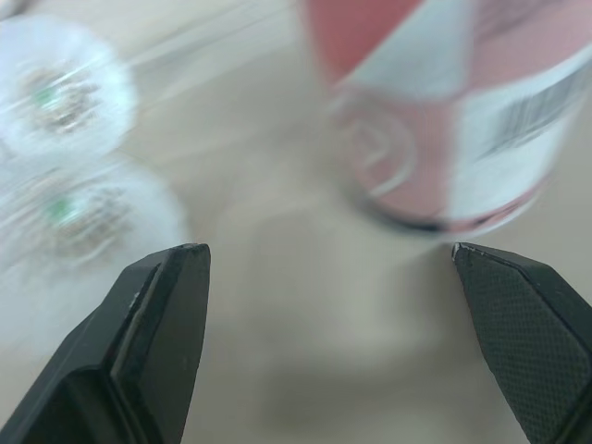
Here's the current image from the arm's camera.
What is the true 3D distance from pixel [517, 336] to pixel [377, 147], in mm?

48 mm

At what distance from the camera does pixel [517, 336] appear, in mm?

72 mm

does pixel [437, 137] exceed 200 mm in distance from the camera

nope

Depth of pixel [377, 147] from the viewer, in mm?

80 mm

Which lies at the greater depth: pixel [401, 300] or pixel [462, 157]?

pixel [401, 300]

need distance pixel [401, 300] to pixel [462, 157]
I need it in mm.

43 mm

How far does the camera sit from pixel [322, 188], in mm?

117 mm

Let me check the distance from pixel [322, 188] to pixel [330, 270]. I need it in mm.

28 mm

